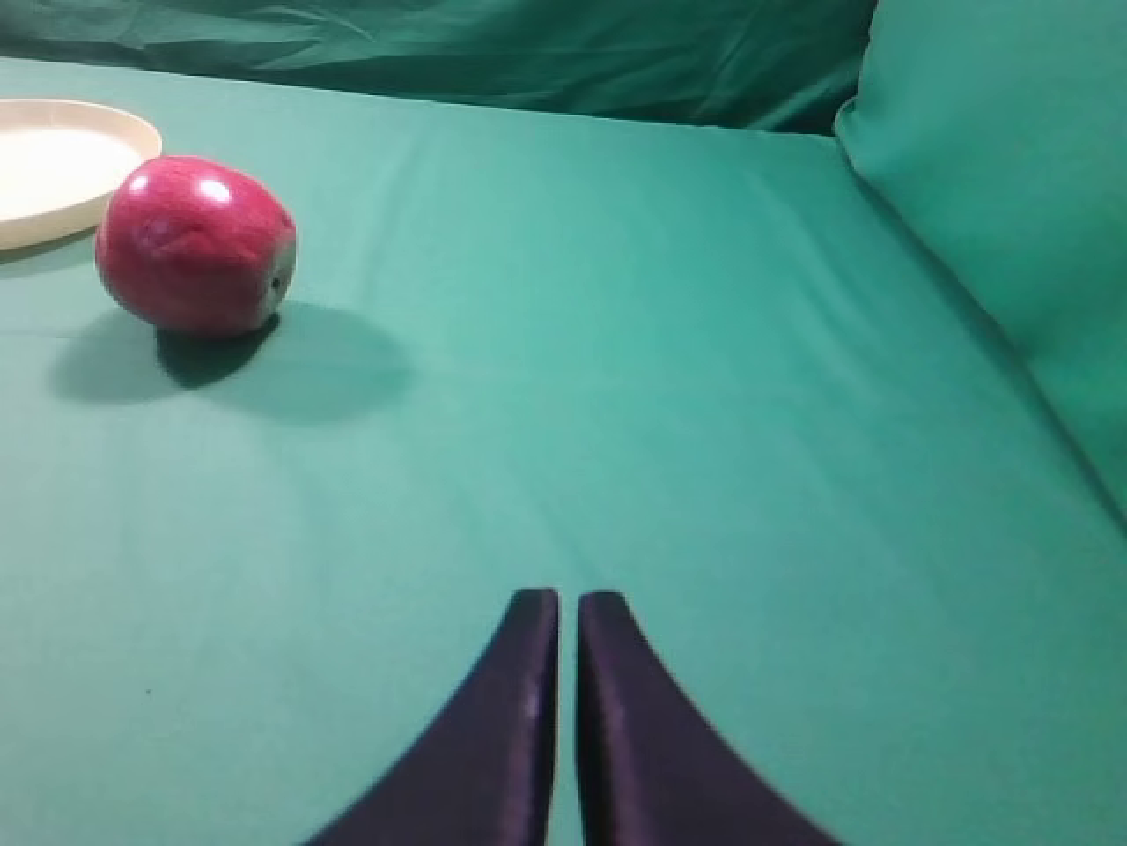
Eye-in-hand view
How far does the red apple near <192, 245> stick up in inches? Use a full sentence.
The red apple near <192, 245> rises 3.0 inches from the table.
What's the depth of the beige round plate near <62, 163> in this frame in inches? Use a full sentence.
The camera sees the beige round plate near <62, 163> at a depth of 20.7 inches.
